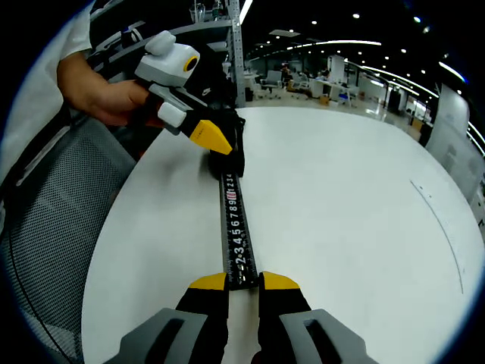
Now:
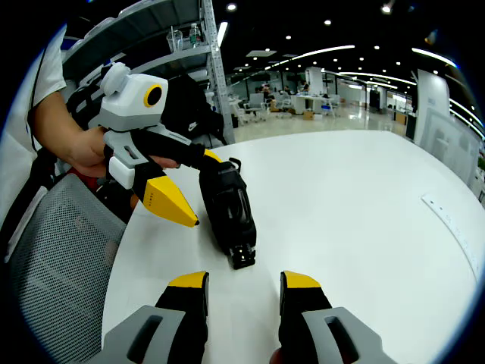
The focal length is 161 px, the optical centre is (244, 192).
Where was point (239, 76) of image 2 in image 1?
[259, 52]
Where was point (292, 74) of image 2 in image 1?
[313, 58]
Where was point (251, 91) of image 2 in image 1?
[269, 68]
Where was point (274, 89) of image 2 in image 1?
[294, 70]
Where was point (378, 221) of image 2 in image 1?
[361, 185]
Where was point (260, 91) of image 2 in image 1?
[279, 69]
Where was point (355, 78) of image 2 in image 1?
[377, 75]
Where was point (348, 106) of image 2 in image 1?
[367, 100]
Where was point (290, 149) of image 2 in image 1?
[293, 119]
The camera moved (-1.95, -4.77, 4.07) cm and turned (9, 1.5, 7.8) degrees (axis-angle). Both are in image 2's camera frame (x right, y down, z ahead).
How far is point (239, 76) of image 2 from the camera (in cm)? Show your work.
Match in image 1: (259, 52)
Lens distortion: too large to triangulate
Estimated depth ~ 469.1 cm
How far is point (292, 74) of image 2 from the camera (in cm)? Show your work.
Match in image 1: (313, 58)
Lens distortion: too large to triangulate
Estimated depth ~ 459.8 cm
